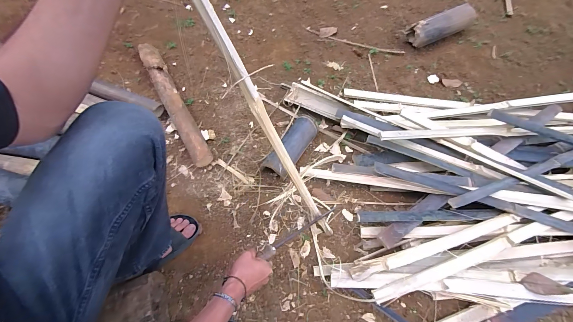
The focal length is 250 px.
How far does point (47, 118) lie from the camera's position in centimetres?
31.0

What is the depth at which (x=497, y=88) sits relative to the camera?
1076 mm

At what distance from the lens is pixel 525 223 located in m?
0.696

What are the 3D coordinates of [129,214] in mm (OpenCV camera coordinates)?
(-256, 87, 406)

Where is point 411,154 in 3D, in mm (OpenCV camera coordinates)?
(404, -20, 803)

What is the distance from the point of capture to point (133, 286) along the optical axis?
553mm

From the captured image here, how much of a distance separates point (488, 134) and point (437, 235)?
38.6 centimetres

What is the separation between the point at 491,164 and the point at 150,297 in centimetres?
100.1

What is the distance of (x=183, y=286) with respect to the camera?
657mm

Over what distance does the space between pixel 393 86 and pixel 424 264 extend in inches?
27.41

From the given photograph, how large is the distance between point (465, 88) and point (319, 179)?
0.787 m

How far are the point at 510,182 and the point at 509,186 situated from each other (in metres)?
0.013

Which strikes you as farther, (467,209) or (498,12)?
(498,12)

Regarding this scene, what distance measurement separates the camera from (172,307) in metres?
0.629

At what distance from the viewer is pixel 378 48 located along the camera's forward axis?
1.136 m

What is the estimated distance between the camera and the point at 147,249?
55.1 cm

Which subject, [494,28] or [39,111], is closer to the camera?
[39,111]

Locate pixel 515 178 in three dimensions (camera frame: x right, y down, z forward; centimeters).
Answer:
(66.8, 5.2, 72.8)

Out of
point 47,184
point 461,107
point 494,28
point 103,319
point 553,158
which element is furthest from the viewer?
point 494,28

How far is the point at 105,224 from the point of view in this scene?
0.378 meters

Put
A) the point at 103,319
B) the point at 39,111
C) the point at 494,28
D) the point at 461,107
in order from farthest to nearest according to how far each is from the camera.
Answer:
the point at 494,28 → the point at 461,107 → the point at 103,319 → the point at 39,111

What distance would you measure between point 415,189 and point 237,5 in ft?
3.813

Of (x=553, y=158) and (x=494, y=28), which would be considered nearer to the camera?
(x=553, y=158)
